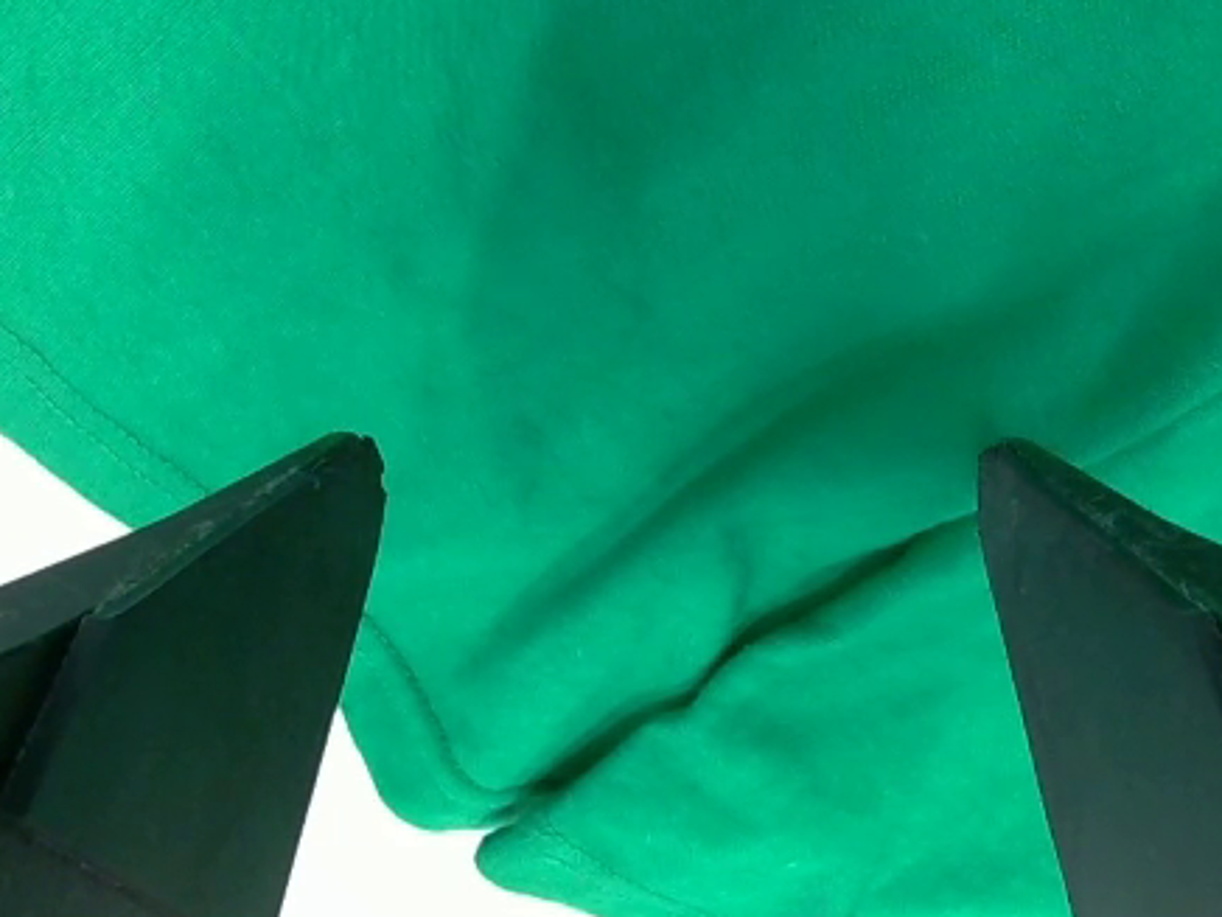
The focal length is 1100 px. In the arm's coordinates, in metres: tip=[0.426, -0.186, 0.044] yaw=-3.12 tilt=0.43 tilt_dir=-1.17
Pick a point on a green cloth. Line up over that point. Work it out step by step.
Green cloth: pixel (699, 85)
Spot straight below the gripper: (710, 343)
Gap right in the picture ≈ -0.001 m
Gap up in the picture ≈ 0.042 m
Picture right, in the arm's axes = (cos(yaw), sin(yaw)) = (cos(-3.12), sin(-3.12)) = (-1.000, -0.022)
Picture up, in the arm's axes = (-sin(yaw), cos(yaw)) = (0.022, -1.000)
Move = gap right × picture right + gap up × picture up = -0.001 × (-1.000, -0.022) + 0.042 × (0.022, -1.000) = (0.002, -0.042) m
Goal = tip + move = (0.426, -0.186) + (0.002, -0.042) = (0.428, -0.228) m
Distance to move = √(0.002² + (-0.042)²) = 0.042 m
Lined up before moving (within 0.02 m)? 0.042 ≥ 0.02, so no
